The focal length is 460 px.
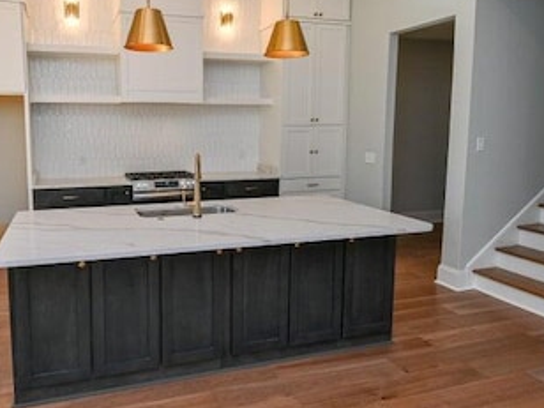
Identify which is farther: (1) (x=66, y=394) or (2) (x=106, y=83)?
(2) (x=106, y=83)

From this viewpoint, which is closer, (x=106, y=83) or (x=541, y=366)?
(x=541, y=366)

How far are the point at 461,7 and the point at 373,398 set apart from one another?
3034mm

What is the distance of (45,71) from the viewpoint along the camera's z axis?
4158mm

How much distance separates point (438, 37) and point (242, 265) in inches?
198

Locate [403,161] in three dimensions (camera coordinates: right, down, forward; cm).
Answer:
(167, -59, 653)

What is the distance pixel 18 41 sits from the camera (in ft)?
11.9

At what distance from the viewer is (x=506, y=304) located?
12.8 feet

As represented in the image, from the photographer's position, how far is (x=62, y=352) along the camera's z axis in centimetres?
218

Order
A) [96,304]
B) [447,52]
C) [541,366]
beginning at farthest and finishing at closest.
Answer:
[447,52], [541,366], [96,304]

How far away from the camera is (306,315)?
9.23ft

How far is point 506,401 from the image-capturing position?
2.58m

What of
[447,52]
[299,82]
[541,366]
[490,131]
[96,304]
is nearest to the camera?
[96,304]

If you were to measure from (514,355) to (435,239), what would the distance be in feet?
9.51

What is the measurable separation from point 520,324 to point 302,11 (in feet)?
10.9

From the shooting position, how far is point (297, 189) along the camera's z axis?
16.5 ft

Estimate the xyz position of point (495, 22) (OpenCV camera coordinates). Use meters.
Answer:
(1.68, -1.43, 3.86)

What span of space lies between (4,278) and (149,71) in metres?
2.33

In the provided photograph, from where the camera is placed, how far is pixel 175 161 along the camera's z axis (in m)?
4.87

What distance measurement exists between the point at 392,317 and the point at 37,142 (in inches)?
139

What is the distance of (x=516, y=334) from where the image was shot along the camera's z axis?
3.39 m

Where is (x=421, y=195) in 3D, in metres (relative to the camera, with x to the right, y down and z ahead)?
(1.94, -0.15, 6.74)

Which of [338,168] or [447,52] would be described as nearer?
[338,168]
